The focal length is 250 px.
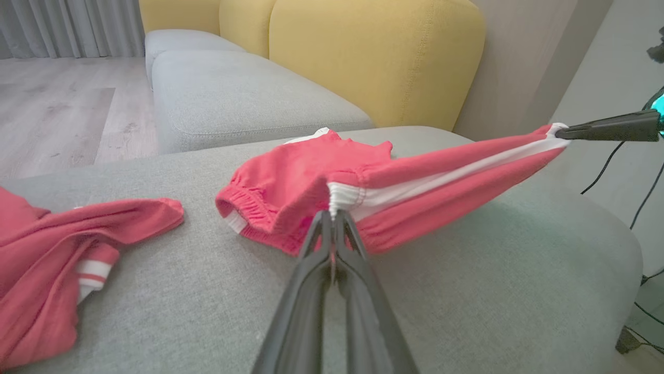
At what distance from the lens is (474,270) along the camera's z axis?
250mm

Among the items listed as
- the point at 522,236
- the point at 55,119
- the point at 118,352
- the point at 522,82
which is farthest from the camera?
the point at 55,119

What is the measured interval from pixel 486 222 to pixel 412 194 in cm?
24.2

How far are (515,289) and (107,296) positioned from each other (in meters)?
0.345

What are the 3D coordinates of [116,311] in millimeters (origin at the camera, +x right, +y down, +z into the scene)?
(-146, 76, 165)

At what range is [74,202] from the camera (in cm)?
24.9

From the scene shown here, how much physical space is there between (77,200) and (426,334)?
13.96 inches

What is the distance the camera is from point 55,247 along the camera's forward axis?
149 millimetres

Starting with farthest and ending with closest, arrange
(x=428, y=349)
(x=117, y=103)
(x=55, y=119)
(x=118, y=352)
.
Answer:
1. (x=117, y=103)
2. (x=55, y=119)
3. (x=428, y=349)
4. (x=118, y=352)

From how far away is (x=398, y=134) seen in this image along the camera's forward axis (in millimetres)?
548

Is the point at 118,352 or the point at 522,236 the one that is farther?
the point at 522,236

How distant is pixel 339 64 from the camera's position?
3.019 ft

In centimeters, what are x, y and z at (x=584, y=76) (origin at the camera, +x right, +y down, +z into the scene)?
(80.3, -39.2, 76.7)

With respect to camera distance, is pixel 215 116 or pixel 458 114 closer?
pixel 215 116

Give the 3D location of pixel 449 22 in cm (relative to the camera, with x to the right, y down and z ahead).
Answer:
(30.6, -46.4, 65.0)

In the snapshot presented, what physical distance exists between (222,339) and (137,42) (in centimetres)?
361.2

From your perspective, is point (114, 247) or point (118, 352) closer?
point (118, 352)

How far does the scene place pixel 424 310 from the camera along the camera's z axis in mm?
205

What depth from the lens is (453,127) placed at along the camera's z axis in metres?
0.922

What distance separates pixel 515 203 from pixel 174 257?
1.406ft

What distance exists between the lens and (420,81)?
2.329ft

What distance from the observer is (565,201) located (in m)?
0.410

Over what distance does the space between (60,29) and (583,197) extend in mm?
3888
